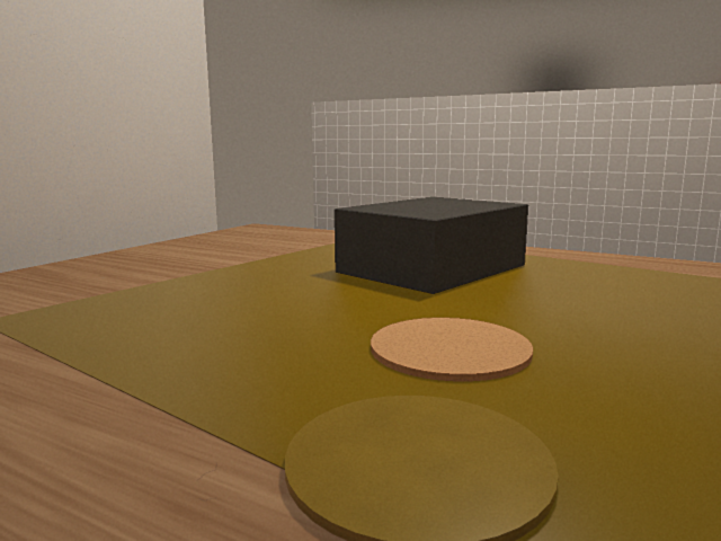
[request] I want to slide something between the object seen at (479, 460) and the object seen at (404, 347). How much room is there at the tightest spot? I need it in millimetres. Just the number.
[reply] 27
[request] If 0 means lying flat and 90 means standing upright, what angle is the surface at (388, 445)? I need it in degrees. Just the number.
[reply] 0
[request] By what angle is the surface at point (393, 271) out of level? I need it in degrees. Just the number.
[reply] 90
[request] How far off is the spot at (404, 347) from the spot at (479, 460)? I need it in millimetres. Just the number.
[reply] 114
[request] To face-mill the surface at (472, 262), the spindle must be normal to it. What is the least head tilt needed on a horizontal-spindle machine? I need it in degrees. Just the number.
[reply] 0
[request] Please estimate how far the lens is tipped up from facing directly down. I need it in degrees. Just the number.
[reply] 77
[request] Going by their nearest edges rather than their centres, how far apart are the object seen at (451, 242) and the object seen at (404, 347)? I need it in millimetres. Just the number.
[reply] 70
